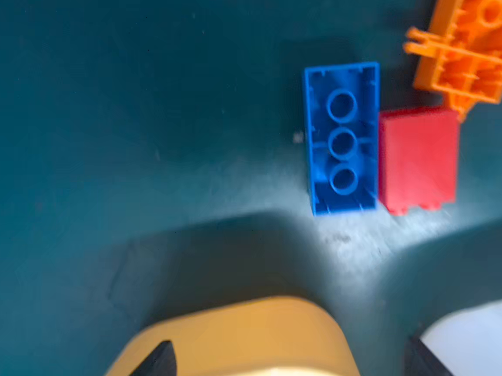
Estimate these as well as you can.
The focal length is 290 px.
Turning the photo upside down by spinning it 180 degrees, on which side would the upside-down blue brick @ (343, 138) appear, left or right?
Left.
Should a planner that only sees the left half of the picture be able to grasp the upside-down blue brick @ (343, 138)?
No.
